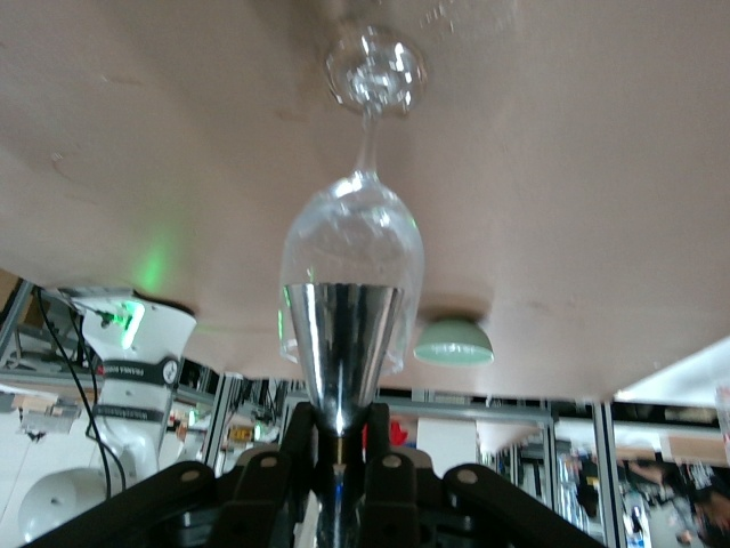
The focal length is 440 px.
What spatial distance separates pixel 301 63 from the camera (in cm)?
29.5

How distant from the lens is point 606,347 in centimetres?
81.7

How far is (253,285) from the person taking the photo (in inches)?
27.36

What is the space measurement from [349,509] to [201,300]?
713 mm

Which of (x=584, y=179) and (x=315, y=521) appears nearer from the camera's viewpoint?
(x=315, y=521)

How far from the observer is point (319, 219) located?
23.8 centimetres

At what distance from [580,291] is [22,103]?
24.94 inches

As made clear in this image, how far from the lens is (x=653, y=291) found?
22.45 inches

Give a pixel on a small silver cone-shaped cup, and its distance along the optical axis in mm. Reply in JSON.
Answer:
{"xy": [342, 338], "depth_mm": 142}

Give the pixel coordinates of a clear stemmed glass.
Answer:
(351, 246)

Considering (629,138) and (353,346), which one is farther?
(629,138)

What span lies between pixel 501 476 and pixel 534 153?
30.3 cm

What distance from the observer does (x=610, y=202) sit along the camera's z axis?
1.328 ft

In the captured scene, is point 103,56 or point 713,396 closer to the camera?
point 103,56

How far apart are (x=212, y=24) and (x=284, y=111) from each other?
78 mm

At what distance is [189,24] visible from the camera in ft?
0.904

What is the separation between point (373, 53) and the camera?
28.1 cm

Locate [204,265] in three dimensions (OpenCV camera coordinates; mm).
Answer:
(-236, -19, 634)

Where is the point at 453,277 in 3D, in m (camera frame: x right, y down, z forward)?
(0.113, -0.001, 0.594)
